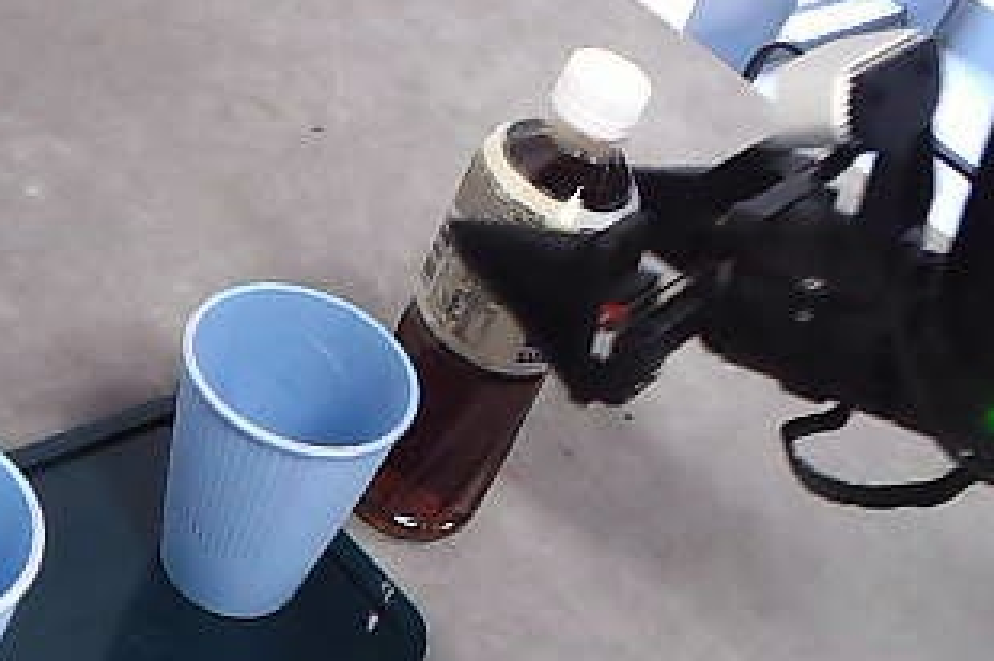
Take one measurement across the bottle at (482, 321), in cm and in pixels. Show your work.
Actual size: about 21.4 cm
Edge pixels: (377, 528), (618, 56)
Apparent size = sqrt((618 - 377)^2 + (528 - 56)^2) = 530 px
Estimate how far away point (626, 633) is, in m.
0.62
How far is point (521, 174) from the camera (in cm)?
51.6
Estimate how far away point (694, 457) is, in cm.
72.2
